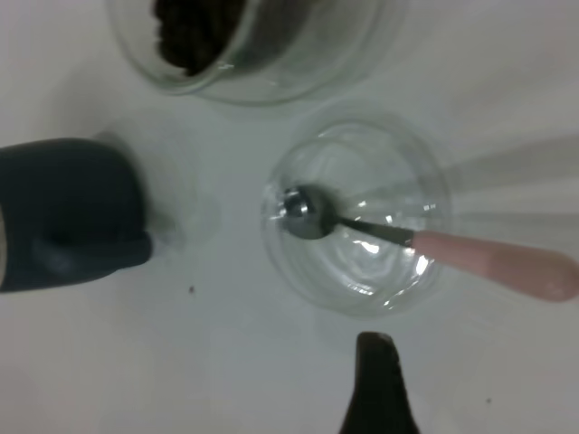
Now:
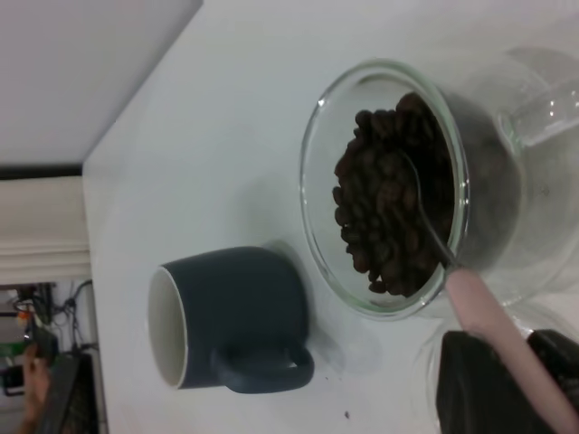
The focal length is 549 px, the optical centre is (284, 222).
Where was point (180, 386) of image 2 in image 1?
[3, 285]
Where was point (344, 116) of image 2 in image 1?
out of view
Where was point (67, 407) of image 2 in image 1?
out of view
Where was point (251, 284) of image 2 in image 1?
[73, 169]
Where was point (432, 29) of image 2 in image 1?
out of view
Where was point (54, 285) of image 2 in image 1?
out of view
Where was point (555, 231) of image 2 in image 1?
[354, 33]
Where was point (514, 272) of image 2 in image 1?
[325, 89]
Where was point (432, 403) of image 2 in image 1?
[269, 244]
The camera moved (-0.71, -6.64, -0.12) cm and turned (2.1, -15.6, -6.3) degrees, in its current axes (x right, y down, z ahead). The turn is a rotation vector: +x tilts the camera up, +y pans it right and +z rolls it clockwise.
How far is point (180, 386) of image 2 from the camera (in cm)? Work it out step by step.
Same point in image 1: (3, 285)
Lens distortion: small
Without the rotation = (3, 285) rotated by (-2.1, 15.6, 6.3) degrees = (166, 278)
Disparity in y = 278 − 386 = -108 px
Pixels from centre = 278 − 222 = 56 px
Depth = (focal length × move down − pixels from centre × move ahead) ÷ disparity = (549 × (-6.64) − 56 × (-0.12)) ÷ (-108) = (-3645.36 − (-6.72)) ÷ (-108) = -3638.64 ÷ (-108) = 33.7 cm
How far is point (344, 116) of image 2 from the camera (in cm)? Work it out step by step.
Same point in image 1: out of view, so can't triangulate
Depth ≈ 21.8 cm
